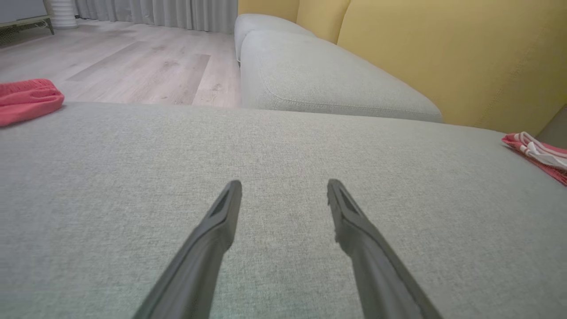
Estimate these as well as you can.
Find the distance between the point at x=450, y=98 and the camera. Use a full sentence.
The estimated depth of the point at x=450, y=98 from the camera is 64.8 cm.
Ranking the point at x=372, y=52 and the point at x=480, y=162 by distance from the camera, which comes out farther? Use a full sentence.
Between the point at x=372, y=52 and the point at x=480, y=162, the one lying at greater depth is the point at x=372, y=52.
Quick one: how much further out is the point at x=272, y=12 than the point at x=374, y=247? Use a full sentence.
In this image, the point at x=272, y=12 is behind the point at x=374, y=247 by roughly 218.7 cm.
What's the depth of the point at x=220, y=130 in this frame? Use a full sentence.
Looking through the camera, the point at x=220, y=130 is about 25.8 cm away.
Depth estimate for the point at x=115, y=78, please. Use a full sentence.
The point at x=115, y=78 sits 126.9 cm from the camera.
Now find how far the point at x=115, y=78 is from the point at x=480, y=162. Use a full sentence.
A string stretched from the point at x=480, y=162 to the point at x=115, y=78 would measure 170.6 cm.
